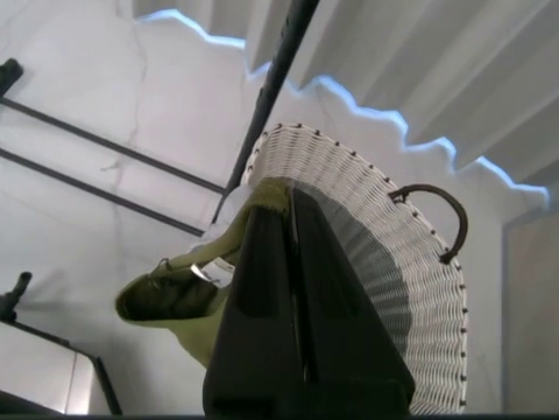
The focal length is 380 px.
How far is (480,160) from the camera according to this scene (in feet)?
4.526

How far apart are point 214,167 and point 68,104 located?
17.98 inches

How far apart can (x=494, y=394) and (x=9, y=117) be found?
1508 millimetres

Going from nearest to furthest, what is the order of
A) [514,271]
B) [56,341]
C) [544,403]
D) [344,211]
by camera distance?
[56,341] < [344,211] < [544,403] < [514,271]

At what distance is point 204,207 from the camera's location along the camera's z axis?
3.370ft

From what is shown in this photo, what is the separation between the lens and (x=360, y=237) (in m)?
0.778

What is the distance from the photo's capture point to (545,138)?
120.6 cm

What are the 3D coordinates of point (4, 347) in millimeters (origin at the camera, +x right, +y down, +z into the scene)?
(-445, 221, 572)

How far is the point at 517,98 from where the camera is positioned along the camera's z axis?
3.626 ft

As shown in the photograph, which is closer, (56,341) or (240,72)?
(56,341)

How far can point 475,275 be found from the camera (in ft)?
3.919

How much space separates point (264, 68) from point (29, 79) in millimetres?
723

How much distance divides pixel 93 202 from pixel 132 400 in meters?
0.488

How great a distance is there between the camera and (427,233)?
655mm

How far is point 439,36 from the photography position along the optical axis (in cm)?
106.1

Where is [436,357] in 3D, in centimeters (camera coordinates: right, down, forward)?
(25.5, 24.1, 63.4)

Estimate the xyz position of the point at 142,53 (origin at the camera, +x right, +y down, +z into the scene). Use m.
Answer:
(-0.443, -0.507, 1.184)

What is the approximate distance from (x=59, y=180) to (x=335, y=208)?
2.325ft

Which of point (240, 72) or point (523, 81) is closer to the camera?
point (523, 81)

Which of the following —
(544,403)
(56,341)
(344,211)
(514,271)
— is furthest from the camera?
(514,271)

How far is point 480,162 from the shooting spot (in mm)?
1386

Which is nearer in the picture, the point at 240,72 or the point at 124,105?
the point at 124,105

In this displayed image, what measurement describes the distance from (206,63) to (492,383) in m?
1.273
